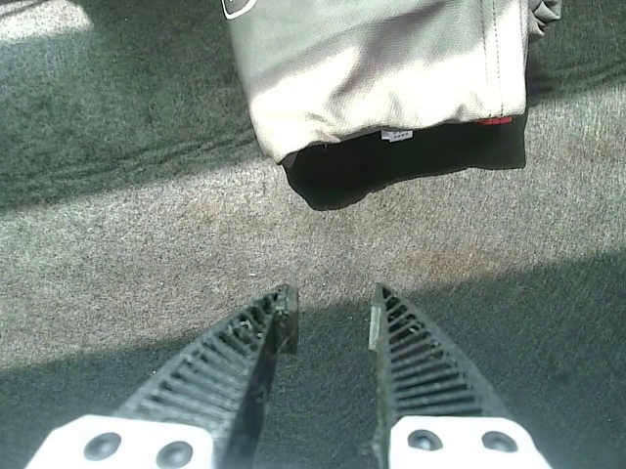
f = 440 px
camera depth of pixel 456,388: 9 centimetres
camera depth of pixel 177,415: 8 centimetres
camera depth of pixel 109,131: 28 centimetres
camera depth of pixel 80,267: 27 centimetres
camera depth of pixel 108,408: 26 centimetres
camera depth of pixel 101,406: 27 centimetres
